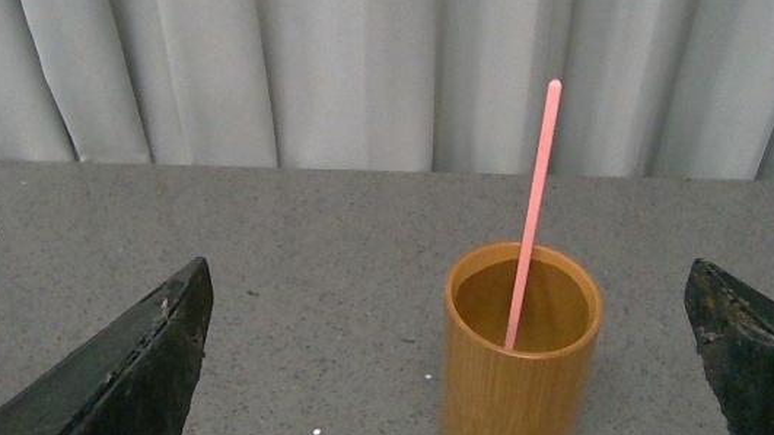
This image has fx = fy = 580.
Please state the horizontal and vertical adjustment that aligns the gripper's axis with the orange-brown holder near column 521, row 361.
Answer:
right 2.1 in; down 6.1 in
how far ahead of the gripper tips is the orange-brown holder along its axis
Answer:
4.2 in
